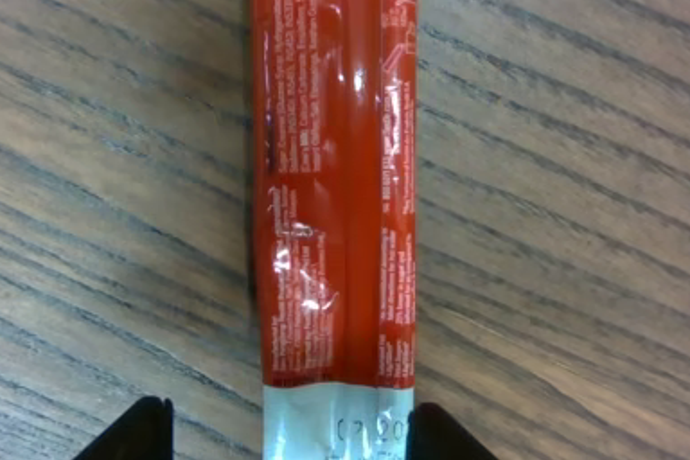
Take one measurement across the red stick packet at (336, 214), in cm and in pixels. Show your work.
Real size ≈ 2.8 cm
Endpoints: (256, 214), (414, 214)
Apparent size = 414 - 256 = 158 px
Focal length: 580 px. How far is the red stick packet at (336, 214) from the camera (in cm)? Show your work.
Distance from the camera = focal length × real size / apparent size = 580 × 2.8 / 158 = 10.3 cm
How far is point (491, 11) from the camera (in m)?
0.109
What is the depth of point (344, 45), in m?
0.100
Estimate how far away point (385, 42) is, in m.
0.099
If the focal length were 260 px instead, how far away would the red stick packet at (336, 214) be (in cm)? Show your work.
Distance from the camera = focal length × real size / apparent size = 260 × 2.8 / 158 = 4.6 cm
